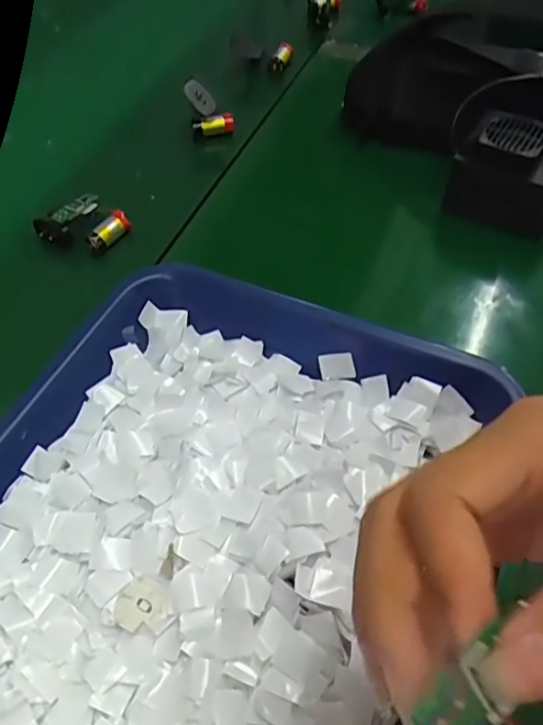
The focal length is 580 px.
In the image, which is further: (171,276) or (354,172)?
(354,172)

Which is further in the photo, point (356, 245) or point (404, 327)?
point (404, 327)

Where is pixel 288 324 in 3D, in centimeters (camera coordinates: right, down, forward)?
(1.0, -2.3, 34.5)

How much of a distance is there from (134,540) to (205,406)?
8.2cm

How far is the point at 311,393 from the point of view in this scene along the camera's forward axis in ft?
1.097

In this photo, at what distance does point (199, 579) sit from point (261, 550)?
0.031 metres

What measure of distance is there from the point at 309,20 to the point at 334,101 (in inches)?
3.83

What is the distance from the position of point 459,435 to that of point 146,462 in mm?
168

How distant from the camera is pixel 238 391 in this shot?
333 mm

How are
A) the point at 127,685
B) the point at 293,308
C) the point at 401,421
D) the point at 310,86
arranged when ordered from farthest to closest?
the point at 310,86 → the point at 293,308 → the point at 401,421 → the point at 127,685

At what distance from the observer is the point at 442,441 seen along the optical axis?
0.309 meters

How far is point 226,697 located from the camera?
24.0 cm

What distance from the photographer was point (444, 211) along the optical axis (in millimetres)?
445

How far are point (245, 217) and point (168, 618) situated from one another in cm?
73.1

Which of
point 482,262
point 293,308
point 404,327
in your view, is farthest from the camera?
point 404,327

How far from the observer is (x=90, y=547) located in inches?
11.04

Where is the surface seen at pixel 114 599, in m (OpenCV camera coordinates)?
(-0.072, 0.109, 0.265)

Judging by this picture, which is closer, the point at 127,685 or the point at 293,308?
the point at 127,685

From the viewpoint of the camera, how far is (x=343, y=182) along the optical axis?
0.749m

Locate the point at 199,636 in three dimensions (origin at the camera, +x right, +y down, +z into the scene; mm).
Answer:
(-31, 120, 252)

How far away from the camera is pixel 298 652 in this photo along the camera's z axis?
0.807 feet

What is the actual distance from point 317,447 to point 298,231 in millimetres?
627

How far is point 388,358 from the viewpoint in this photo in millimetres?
327
